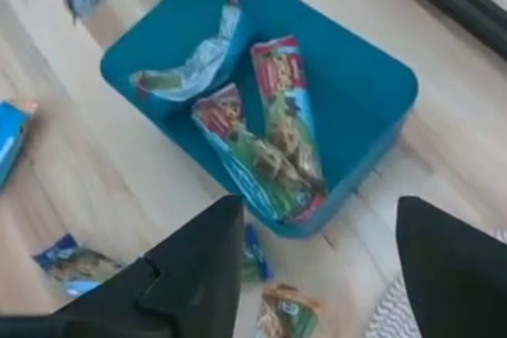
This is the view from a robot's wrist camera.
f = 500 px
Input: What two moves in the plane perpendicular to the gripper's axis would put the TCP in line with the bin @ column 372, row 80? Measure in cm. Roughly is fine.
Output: Go 5 cm right and 3 cm down.
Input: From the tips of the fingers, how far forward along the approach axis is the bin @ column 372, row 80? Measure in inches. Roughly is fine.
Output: Close to 9 in.
